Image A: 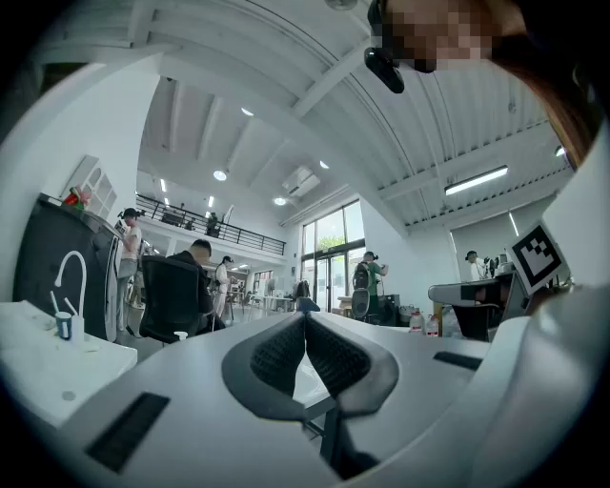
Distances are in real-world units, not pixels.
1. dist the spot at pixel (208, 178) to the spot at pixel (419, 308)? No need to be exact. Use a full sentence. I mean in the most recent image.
The estimated distance from the spot at pixel (419, 308) to the spot at pixel (208, 178) is 9.5 metres.
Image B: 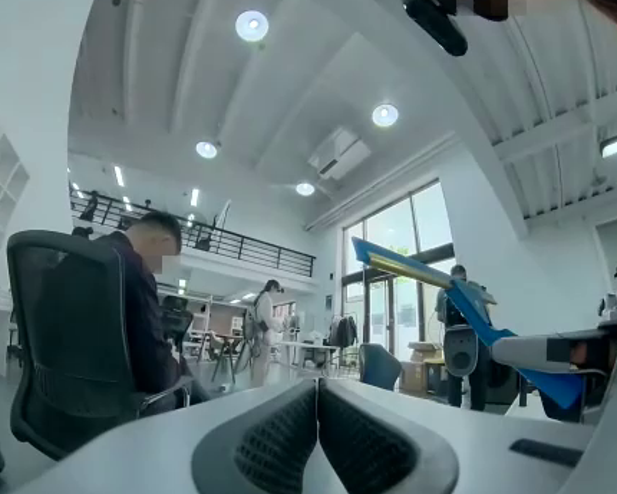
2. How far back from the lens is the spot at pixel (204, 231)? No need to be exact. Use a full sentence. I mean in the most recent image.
The spot at pixel (204, 231) has a depth from the camera of 6.3 metres.
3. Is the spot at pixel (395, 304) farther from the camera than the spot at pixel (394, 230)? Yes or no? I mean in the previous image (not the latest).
no
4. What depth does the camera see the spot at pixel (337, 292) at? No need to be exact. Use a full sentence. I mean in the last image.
The spot at pixel (337, 292) lies at roughly 6.7 metres from the camera.
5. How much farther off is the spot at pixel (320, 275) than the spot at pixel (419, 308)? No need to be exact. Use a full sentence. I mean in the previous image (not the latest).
The front-to-back separation from the spot at pixel (419, 308) back to the spot at pixel (320, 275) is 3.3 metres.
